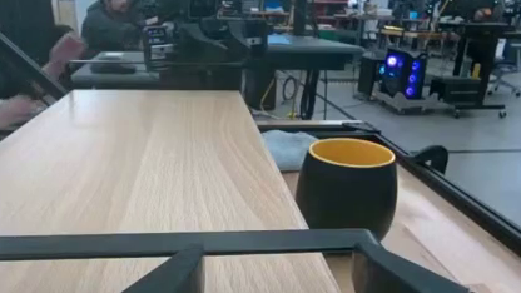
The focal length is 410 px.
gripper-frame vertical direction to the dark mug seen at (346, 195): down
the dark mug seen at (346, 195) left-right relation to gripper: right
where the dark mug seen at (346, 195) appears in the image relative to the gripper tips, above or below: above
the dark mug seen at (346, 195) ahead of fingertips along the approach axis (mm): 268
